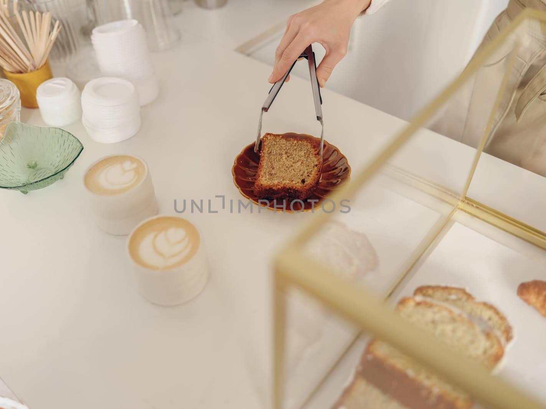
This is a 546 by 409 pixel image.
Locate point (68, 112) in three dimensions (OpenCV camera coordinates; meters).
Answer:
(-0.42, -0.19, 0.90)

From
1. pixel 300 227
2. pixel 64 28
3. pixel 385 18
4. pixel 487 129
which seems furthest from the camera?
pixel 385 18

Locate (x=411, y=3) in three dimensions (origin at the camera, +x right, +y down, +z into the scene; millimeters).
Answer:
(455, -665, 1490)

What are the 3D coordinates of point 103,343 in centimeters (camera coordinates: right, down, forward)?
(-23, 19, 59)

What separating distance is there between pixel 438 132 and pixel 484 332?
0.70ft

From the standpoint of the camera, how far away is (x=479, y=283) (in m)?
0.55

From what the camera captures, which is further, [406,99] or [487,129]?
[406,99]

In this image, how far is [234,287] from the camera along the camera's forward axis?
0.65m

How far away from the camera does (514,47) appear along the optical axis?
567 millimetres

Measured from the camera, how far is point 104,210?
0.67 meters

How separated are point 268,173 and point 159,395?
0.37m

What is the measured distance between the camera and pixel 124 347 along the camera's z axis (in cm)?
59

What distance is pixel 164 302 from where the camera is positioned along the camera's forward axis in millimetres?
618

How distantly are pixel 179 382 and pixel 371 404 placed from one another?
25 centimetres

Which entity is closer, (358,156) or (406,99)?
(358,156)

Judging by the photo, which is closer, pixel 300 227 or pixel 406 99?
pixel 300 227

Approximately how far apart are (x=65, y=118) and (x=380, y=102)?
1.13 metres

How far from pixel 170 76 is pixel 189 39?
0.20 meters

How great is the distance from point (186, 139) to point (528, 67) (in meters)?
0.60

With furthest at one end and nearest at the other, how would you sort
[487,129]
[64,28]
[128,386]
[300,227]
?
[64,28] > [487,129] > [128,386] > [300,227]

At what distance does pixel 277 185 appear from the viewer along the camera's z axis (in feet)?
2.38

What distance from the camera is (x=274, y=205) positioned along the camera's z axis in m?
0.72

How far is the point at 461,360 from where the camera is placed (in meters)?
0.26
